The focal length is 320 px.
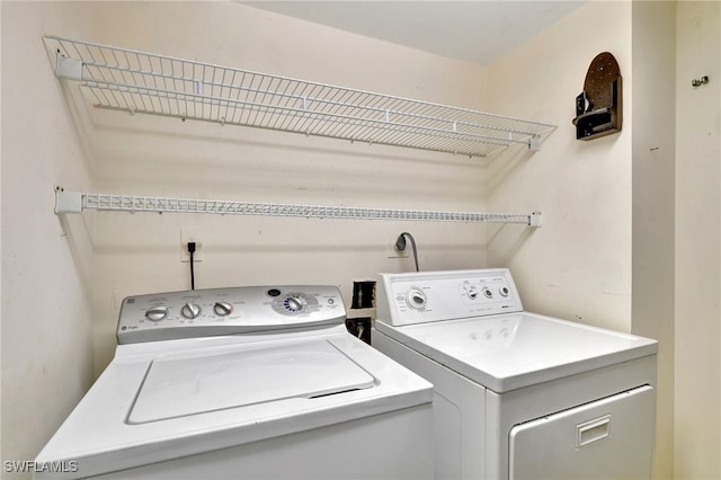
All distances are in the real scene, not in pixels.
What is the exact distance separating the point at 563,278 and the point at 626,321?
29 cm

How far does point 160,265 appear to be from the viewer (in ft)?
4.13

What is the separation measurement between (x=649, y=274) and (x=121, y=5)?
2.26m

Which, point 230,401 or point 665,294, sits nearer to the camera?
point 230,401

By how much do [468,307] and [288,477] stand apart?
1.05m

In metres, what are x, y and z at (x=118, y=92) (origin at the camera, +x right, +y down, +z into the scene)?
(-0.87, -0.53, 1.17)

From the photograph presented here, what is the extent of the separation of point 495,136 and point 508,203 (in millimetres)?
367

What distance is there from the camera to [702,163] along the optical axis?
1.24m

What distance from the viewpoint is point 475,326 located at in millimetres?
1313

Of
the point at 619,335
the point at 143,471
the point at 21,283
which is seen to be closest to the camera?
the point at 143,471

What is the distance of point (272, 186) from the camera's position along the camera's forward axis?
1.42 m

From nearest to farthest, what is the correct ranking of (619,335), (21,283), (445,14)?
1. (21,283)
2. (619,335)
3. (445,14)

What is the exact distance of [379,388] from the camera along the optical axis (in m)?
0.74

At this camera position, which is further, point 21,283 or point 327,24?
point 327,24

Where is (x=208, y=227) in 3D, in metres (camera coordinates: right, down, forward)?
(-0.62, -0.05, 1.32)

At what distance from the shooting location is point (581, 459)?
2.98 ft

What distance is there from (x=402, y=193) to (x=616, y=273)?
97cm

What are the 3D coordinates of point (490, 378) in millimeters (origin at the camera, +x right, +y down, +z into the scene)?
(333, 353, 827)

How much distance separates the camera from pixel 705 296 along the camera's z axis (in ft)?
4.07

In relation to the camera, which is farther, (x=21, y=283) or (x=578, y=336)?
(x=578, y=336)

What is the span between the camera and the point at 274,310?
1152 mm

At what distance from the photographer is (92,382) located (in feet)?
3.77

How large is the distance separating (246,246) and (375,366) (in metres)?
0.80
